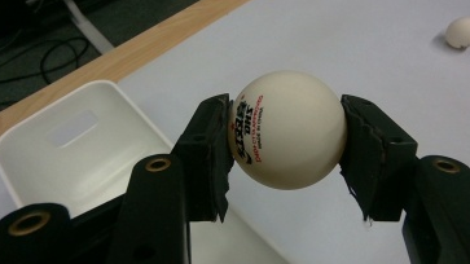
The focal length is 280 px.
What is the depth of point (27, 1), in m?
1.600
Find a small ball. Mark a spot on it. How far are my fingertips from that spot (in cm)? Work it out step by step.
Where the fingertips would meet: at (282, 127), depth ≈ 11.4 cm
Small ball: at (464, 31), depth ≈ 35.1 cm
Ahead = object depth - fingertip depth = 35.1 - 11.4 = 23.7 cm
Right of the fingertips ≈ 24.9 cm
Down from the fingertips ≈ -10.5 cm
Total distance = √(ahead² + right² + down²) = √(23.7² + 24.9² + (-10.5)²) = 35.9 cm
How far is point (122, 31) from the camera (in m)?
1.529
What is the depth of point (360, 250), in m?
0.235
